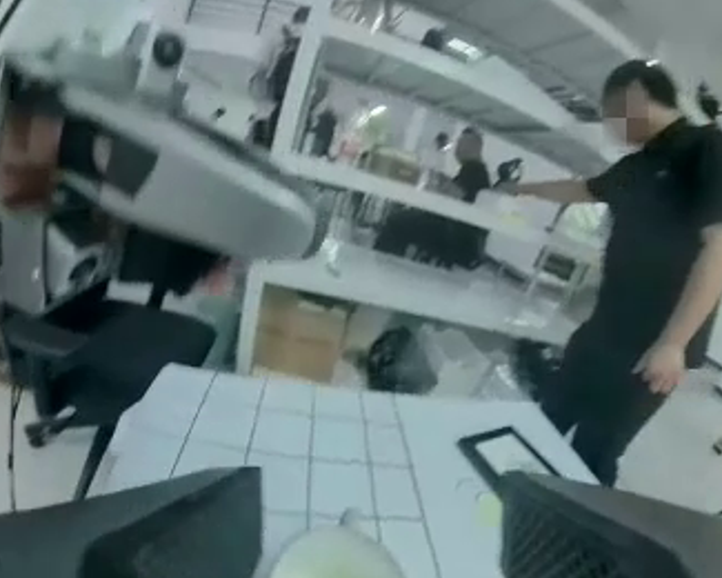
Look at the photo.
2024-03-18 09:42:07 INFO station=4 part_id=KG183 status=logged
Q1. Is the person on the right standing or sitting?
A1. The person on the right is standing.

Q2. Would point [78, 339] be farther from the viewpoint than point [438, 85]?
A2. nope

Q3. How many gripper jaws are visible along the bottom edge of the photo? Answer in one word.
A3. Two

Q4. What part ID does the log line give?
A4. The part ID in the log line is KG183.

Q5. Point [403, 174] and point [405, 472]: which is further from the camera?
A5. Point [403, 174] is the more distant one.

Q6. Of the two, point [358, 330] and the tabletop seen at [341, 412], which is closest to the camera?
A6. I'd say the tabletop seen at [341, 412].

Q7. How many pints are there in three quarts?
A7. There are six pints in three quarts.

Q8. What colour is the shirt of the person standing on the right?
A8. Black

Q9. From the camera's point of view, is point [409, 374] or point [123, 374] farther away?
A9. I think point [409, 374].

